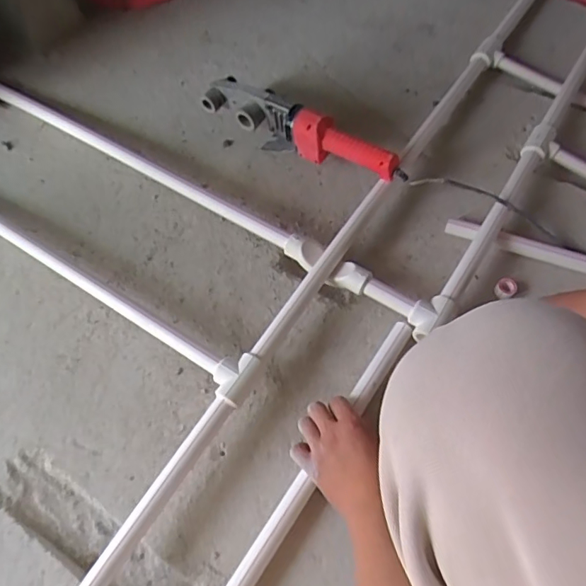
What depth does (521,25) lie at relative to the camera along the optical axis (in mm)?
963

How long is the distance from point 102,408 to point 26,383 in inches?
4.62

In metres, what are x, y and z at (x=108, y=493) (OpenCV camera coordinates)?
(-0.226, 0.246, 0.612)

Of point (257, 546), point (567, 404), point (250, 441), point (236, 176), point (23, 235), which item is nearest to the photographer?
point (567, 404)

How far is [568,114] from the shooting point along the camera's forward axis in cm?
87.0

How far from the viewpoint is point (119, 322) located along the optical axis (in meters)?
0.708

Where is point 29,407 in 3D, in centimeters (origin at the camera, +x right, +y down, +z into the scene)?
(-35.2, 15.3, 66.8)

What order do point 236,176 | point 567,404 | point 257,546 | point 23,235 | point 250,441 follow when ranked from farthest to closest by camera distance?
1. point 236,176
2. point 23,235
3. point 250,441
4. point 257,546
5. point 567,404

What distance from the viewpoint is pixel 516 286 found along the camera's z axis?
70.8cm

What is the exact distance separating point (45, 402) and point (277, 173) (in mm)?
485

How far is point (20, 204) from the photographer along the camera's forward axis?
0.825 metres

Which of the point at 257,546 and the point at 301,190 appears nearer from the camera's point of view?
the point at 257,546

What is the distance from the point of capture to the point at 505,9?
97.1 centimetres

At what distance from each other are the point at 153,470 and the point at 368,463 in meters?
0.270

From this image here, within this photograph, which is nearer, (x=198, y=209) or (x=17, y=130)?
(x=198, y=209)

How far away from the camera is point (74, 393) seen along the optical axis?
67.8 cm

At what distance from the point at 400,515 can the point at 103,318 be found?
0.575 m

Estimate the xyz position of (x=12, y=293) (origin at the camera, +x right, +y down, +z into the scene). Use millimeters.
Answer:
(-419, 1, 748)

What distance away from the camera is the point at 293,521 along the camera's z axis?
57.9cm

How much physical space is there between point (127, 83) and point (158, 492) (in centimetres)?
74.8

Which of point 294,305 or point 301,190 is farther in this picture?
point 301,190

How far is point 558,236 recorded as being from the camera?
753 mm

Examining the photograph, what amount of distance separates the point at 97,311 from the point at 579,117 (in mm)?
867
